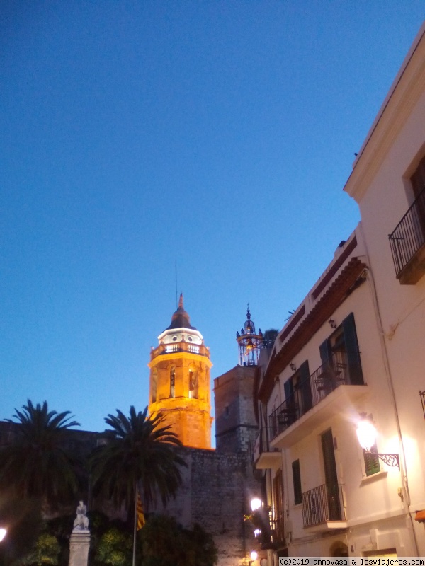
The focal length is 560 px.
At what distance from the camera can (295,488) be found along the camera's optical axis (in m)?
15.8

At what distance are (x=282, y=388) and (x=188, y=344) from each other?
37420 millimetres

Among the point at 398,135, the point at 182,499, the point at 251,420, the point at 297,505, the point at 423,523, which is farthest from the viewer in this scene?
the point at 251,420

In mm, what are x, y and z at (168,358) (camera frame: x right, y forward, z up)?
(-4211, 54250, -7292)

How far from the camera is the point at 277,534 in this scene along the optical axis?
56.5 feet

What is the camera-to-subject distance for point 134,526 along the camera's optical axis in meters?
27.6

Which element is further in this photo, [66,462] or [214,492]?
[214,492]

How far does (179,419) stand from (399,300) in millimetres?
42640

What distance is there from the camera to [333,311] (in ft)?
45.5

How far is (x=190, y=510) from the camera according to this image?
3609 centimetres

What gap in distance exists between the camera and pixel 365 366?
39.3ft

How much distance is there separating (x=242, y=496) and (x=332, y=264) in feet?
91.0

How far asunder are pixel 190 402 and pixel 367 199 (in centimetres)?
4170

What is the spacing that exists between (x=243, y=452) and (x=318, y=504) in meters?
28.5

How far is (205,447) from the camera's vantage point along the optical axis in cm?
5109

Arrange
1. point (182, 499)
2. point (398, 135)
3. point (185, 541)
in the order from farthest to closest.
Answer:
point (182, 499) > point (185, 541) > point (398, 135)

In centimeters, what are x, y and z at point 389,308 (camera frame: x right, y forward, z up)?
(347, 1096, -50)

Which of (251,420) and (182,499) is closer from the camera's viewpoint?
(182,499)

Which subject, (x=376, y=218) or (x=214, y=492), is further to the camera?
(x=214, y=492)

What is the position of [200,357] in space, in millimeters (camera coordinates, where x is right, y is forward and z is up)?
(-1140, 54750, -7290)

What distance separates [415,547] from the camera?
374 inches

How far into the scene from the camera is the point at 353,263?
1231cm

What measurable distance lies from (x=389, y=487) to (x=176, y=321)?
4870 centimetres
